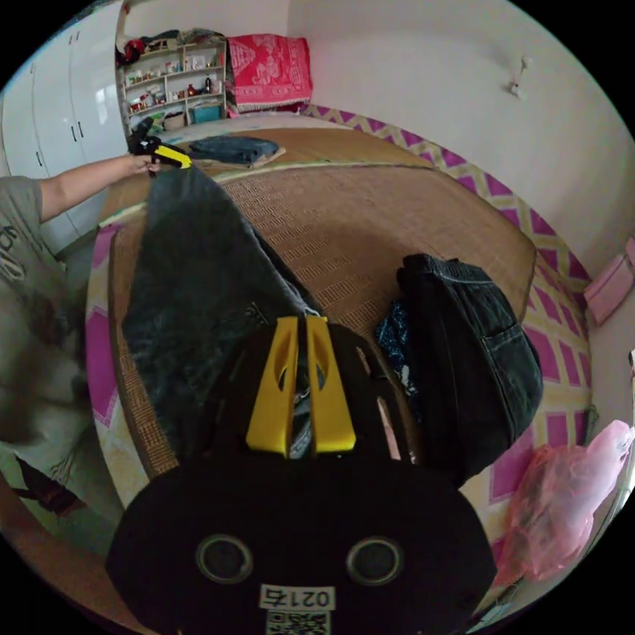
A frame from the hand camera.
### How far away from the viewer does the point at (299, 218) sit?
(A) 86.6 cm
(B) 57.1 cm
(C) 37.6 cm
(B) 57.1 cm

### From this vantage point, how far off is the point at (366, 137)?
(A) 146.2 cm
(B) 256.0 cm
(A) 146.2 cm

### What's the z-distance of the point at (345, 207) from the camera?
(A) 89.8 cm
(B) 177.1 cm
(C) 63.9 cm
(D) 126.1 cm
(C) 63.9 cm

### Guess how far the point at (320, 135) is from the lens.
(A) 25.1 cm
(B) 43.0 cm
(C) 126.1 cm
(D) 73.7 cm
(C) 126.1 cm

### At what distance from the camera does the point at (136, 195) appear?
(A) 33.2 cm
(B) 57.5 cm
(B) 57.5 cm

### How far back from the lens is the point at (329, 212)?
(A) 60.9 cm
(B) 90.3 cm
(A) 60.9 cm

